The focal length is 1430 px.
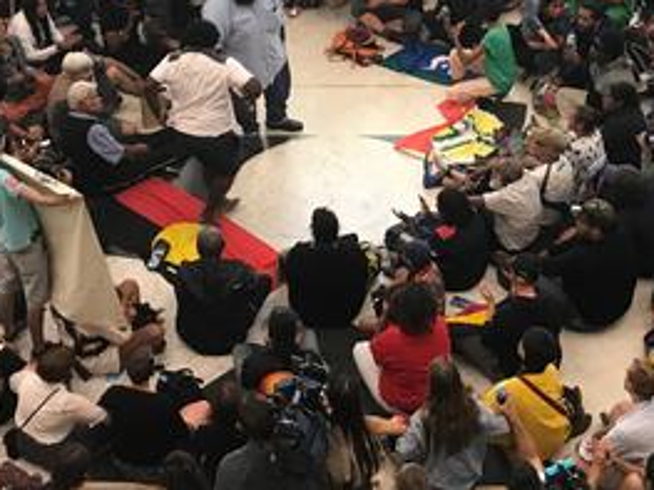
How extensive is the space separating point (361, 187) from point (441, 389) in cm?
367

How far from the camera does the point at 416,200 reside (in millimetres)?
10881

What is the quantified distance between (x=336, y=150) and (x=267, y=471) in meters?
5.13

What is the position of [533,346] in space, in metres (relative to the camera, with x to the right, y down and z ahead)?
(1.14, 0.56, 7.95)

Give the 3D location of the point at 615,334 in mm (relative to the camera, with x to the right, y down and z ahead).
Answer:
(1920, 595, 9521)

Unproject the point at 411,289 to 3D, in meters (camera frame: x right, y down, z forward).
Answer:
(0.48, 0.26, 8.21)

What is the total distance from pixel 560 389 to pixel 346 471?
1331 mm

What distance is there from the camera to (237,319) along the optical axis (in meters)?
9.30

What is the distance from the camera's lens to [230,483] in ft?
22.2

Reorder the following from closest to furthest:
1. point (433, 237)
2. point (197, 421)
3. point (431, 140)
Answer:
point (197, 421)
point (433, 237)
point (431, 140)

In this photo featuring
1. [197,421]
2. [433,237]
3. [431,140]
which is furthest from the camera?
[431,140]

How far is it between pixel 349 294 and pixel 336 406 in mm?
1623

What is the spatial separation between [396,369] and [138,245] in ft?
9.31

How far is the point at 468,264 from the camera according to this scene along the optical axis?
9.56 m

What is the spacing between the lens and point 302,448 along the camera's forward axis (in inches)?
262

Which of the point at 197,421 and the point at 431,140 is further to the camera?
the point at 431,140

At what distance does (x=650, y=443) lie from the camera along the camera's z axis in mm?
7759

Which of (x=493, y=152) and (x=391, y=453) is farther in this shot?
(x=493, y=152)

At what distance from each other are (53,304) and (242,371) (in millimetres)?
1696

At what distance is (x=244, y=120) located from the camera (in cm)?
1150

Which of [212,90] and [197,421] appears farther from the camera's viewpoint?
[212,90]

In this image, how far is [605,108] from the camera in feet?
34.0

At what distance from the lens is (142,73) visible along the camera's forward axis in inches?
483
